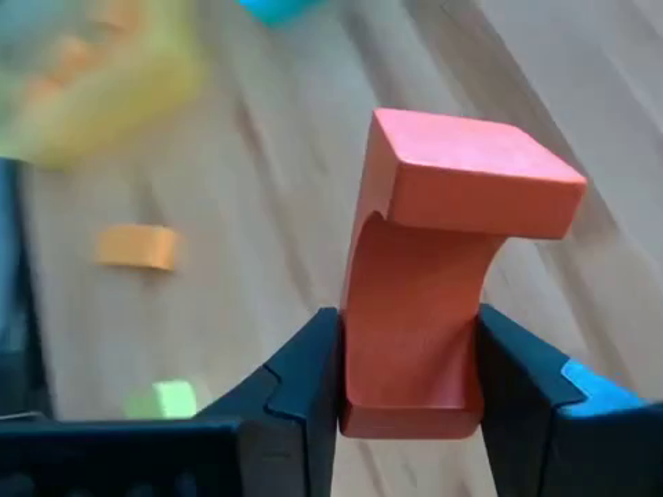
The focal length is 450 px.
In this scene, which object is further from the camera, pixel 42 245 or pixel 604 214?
pixel 42 245

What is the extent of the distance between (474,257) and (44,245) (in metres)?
0.41

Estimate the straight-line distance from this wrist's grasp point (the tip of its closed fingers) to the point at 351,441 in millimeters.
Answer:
181

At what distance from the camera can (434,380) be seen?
0.288 feet

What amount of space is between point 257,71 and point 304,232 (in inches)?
5.53

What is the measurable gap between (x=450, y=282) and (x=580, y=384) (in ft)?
0.10

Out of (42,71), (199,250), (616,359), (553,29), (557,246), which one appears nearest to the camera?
(616,359)

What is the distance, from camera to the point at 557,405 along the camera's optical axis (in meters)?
0.06

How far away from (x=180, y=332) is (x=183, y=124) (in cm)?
16.5

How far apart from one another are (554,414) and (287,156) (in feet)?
0.93

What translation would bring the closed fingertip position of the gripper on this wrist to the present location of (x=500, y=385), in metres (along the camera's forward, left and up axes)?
(-0.031, -0.013, -0.006)

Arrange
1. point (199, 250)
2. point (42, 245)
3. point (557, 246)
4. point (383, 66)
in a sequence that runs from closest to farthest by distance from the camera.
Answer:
point (557, 246), point (383, 66), point (199, 250), point (42, 245)

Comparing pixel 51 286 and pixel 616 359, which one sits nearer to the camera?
pixel 616 359

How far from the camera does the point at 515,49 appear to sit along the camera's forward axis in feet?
0.91

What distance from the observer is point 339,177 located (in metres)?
0.30

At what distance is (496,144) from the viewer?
75mm

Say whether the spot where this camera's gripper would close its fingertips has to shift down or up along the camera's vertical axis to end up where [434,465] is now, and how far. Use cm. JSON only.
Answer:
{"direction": "down", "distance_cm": 10.1}

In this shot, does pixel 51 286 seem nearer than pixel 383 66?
No

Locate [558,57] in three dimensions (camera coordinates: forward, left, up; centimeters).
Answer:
(26.5, -13.9, 11.7)

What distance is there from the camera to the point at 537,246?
0.809 feet

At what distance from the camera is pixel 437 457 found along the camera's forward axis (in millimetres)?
243

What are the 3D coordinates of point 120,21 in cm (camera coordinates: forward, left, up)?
(37.8, 17.3, 18.7)

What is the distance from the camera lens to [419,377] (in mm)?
88

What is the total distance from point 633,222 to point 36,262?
44.5cm

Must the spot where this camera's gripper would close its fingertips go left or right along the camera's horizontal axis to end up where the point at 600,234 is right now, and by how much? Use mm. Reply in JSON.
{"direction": "right", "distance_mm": 130}

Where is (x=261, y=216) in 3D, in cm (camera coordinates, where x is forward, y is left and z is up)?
(32.0, 4.9, 2.3)

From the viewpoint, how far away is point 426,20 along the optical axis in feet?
1.00
